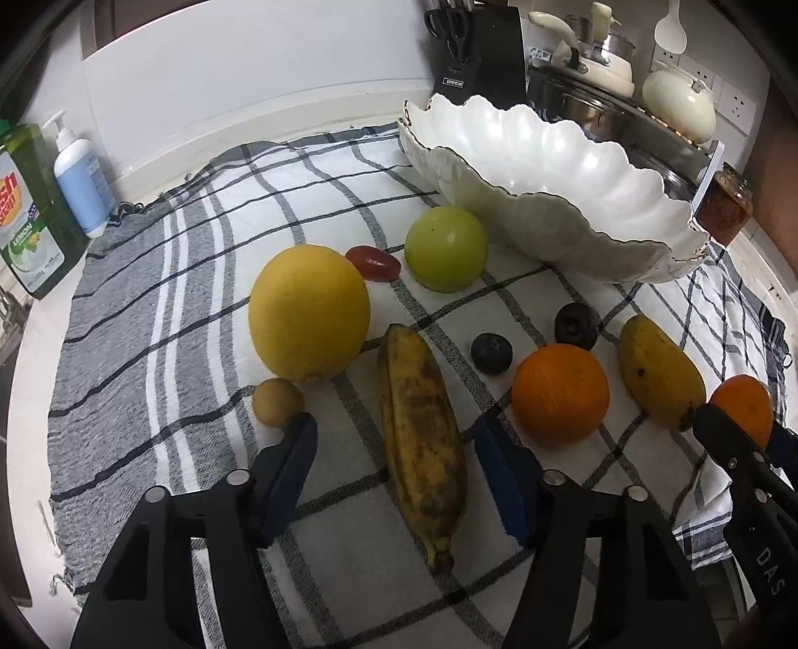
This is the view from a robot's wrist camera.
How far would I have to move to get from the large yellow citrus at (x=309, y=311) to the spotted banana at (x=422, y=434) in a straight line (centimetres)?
Straight line: 6.0 cm.
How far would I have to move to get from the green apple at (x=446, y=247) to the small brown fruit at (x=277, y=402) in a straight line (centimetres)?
Straight line: 10.9 cm.
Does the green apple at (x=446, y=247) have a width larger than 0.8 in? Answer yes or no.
yes
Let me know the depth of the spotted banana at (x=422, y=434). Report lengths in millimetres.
Approximately 105 mm.
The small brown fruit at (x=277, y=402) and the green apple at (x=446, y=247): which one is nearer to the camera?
I'd say the small brown fruit.
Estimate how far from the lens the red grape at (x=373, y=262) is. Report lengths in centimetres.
About 17.2 cm.
